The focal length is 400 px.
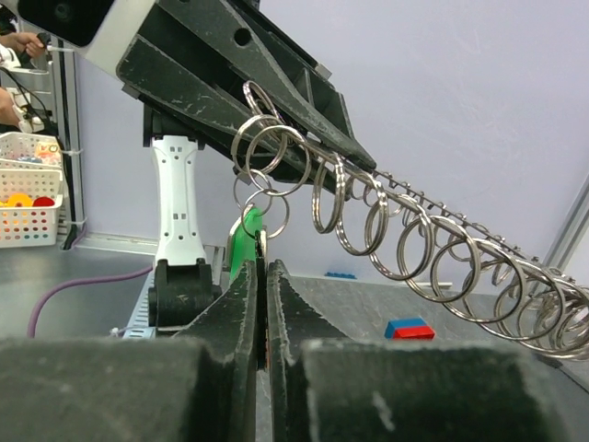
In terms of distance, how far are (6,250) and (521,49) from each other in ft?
3.206

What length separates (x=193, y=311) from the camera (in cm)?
45.6

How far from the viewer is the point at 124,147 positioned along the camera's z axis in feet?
2.339

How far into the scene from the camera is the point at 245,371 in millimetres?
63

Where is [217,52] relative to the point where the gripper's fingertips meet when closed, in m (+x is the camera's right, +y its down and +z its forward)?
(-0.022, -0.092, 0.025)

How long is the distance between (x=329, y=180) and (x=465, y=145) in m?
0.692

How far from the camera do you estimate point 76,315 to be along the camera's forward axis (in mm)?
575

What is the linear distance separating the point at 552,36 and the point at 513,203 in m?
0.312

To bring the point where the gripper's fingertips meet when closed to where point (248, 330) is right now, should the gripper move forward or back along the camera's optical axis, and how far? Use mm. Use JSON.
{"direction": "back", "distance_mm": 65}

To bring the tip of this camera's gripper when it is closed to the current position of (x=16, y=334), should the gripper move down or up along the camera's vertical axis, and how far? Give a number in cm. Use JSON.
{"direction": "down", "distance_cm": 14.0}

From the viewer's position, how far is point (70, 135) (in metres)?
0.674

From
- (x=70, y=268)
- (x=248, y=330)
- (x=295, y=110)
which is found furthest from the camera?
(x=70, y=268)

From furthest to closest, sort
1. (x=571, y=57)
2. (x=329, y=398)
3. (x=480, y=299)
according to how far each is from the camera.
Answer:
(x=480, y=299)
(x=571, y=57)
(x=329, y=398)

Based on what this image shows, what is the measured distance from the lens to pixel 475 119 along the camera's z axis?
760mm

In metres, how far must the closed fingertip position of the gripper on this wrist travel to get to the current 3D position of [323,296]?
0.610

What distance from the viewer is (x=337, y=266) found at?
0.871 meters

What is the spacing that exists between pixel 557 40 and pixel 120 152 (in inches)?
31.29

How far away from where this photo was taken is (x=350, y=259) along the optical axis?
873 mm

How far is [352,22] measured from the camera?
667 millimetres

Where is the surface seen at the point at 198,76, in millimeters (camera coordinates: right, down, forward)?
(-44, -66, 179)

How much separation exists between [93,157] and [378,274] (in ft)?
2.053

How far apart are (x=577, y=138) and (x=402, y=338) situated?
53.2 centimetres

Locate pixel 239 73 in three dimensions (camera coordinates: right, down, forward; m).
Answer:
(-0.024, -0.065, 0.173)

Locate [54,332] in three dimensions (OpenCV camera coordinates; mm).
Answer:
(-340, 159, 538)

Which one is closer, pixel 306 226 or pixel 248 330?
pixel 248 330

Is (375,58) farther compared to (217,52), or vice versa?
(375,58)
